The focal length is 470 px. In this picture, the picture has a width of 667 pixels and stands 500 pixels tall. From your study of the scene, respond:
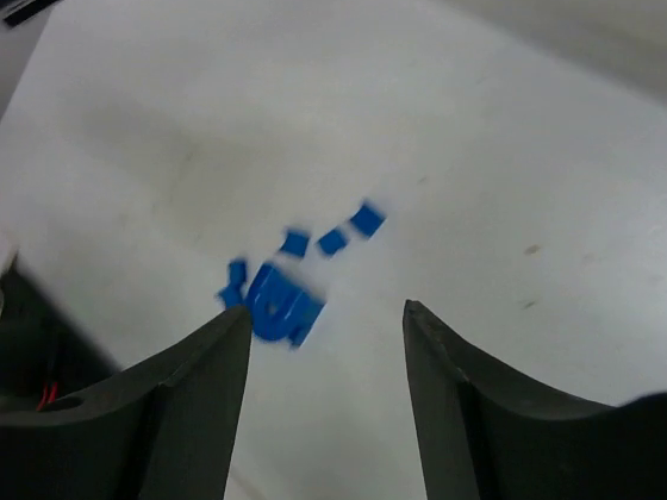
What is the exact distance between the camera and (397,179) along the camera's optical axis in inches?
10.63

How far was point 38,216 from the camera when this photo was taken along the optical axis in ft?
1.428

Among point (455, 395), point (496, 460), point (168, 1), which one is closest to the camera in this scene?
point (496, 460)

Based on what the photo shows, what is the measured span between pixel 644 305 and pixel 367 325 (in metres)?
0.134

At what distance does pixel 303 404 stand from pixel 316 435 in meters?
0.019

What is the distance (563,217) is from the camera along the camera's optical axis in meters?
0.225

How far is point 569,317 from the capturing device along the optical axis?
0.216 m

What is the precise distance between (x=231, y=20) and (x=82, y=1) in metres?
0.212

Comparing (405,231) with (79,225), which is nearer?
(405,231)

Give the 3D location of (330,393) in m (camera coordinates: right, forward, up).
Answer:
(-0.002, 0.267, -0.081)

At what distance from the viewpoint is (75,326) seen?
1.249ft

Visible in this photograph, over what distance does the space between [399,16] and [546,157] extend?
13.0cm

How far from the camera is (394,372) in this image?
251 mm

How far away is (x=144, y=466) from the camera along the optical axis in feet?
0.238

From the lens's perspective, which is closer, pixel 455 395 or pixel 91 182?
pixel 455 395

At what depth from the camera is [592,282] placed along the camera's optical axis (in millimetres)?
214

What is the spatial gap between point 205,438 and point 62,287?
1.184 ft

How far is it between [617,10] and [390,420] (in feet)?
0.772

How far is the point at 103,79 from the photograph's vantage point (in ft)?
1.392

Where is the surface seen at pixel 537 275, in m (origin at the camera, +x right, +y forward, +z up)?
(0.099, 0.226, -0.012)

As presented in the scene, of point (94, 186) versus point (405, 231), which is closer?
point (405, 231)

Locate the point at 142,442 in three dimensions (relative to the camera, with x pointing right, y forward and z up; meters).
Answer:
(-0.029, 0.072, -0.029)

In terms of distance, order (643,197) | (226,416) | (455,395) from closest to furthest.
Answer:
(455,395) < (226,416) < (643,197)
